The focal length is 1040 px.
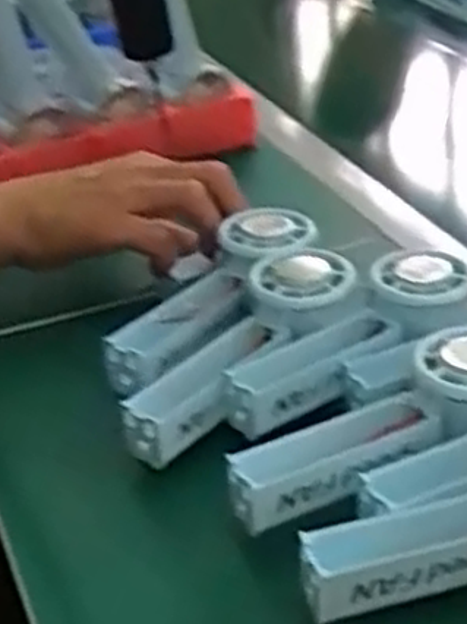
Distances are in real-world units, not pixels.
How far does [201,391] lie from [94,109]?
1.235 ft

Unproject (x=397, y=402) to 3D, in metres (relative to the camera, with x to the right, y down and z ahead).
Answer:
(0.077, 0.042, 0.481)

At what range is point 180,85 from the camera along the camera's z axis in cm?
83.7

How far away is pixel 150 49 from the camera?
0.658 m

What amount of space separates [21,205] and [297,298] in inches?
7.19

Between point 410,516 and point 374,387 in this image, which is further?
point 374,387

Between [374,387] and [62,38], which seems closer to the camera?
[374,387]

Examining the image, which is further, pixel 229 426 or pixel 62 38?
pixel 62 38

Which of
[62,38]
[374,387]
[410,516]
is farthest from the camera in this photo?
[62,38]

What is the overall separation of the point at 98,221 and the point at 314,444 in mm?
218

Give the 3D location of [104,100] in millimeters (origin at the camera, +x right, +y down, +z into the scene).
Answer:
(-97, -161, 814)

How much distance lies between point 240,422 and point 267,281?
0.082 m

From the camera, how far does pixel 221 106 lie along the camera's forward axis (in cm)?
83.6

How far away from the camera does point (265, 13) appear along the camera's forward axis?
1.817 metres

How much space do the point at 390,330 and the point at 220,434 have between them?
10.3cm

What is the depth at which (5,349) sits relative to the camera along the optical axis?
61.5cm

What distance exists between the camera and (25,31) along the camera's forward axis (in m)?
0.767

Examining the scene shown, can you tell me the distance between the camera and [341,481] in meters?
0.459

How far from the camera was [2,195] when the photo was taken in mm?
624

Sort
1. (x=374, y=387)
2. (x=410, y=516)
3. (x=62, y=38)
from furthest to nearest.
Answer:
(x=62, y=38)
(x=374, y=387)
(x=410, y=516)

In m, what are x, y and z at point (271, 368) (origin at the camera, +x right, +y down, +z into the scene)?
(0.019, 0.028, 0.522)

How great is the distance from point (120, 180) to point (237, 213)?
0.071 m

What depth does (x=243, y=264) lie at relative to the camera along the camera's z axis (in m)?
0.588
